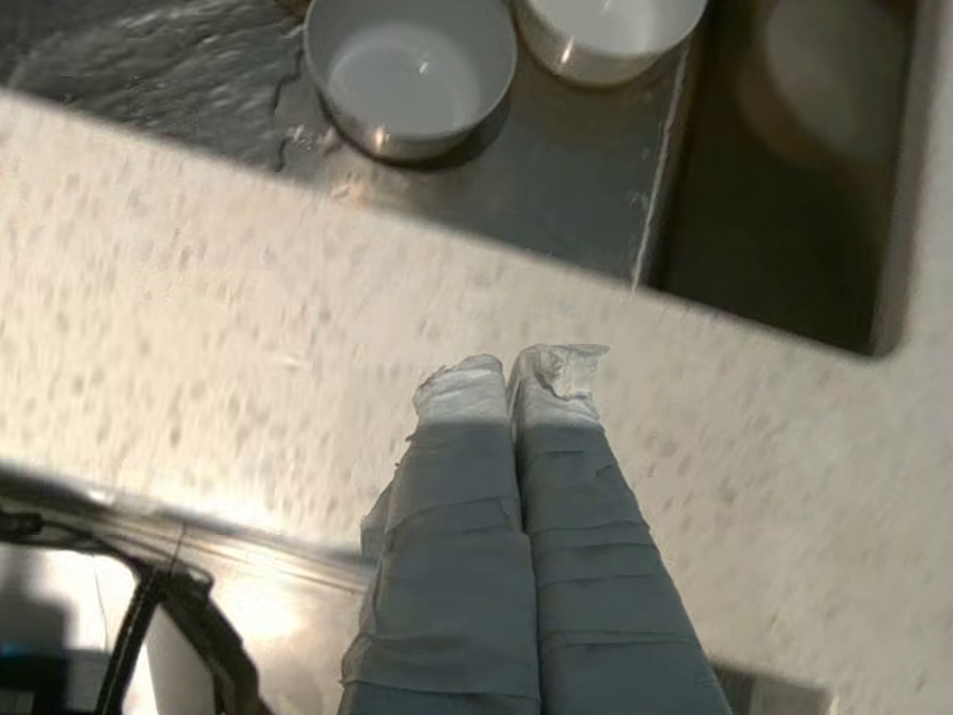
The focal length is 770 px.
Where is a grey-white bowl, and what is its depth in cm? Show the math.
Location: (409, 72)
Endpoints: (313, 83), (511, 83)
Size in the image = 511 - 313 = 198 px
Physical size ≈ 11.8 cm
Distance = focal length × physical size / size in the image = 770 × 11.8 / 198 = 45.9 cm
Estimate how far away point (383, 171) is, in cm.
46.1
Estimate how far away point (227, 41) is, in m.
0.470
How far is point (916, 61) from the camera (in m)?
0.267
